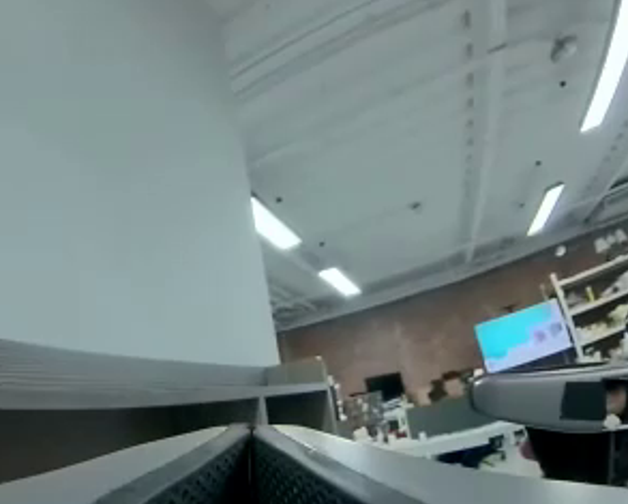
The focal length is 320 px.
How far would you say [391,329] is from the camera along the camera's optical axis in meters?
5.071

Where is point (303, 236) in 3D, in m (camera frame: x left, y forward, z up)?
(0.116, 3.647, 0.170)

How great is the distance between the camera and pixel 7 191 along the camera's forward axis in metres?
0.246

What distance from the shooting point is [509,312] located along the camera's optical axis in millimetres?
4586

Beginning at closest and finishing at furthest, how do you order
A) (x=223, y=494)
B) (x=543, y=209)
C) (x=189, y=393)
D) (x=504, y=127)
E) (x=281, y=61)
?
1. (x=223, y=494)
2. (x=189, y=393)
3. (x=281, y=61)
4. (x=504, y=127)
5. (x=543, y=209)

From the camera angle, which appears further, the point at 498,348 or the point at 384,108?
the point at 498,348

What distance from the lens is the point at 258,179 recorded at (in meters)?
2.585

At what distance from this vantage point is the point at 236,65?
65.47 inches

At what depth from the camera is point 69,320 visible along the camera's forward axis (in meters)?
0.278

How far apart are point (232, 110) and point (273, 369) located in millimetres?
883

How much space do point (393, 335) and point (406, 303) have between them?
547mm

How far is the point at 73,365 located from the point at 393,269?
194.86 inches

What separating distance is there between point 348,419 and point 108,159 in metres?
2.761

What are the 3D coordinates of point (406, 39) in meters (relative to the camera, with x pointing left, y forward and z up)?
(-0.589, 1.777, 1.258)

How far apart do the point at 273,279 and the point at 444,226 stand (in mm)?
2385

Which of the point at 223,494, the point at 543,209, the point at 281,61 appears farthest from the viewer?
the point at 543,209

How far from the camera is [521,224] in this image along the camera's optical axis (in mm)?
4551

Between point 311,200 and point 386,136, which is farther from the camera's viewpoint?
point 311,200

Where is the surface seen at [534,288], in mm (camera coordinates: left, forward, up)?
(-3319, 4554, -504)

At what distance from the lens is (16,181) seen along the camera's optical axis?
0.260 meters

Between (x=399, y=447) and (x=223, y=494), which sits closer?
(x=223, y=494)

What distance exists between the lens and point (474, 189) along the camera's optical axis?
10.940ft

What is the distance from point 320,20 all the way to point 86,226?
1.750m
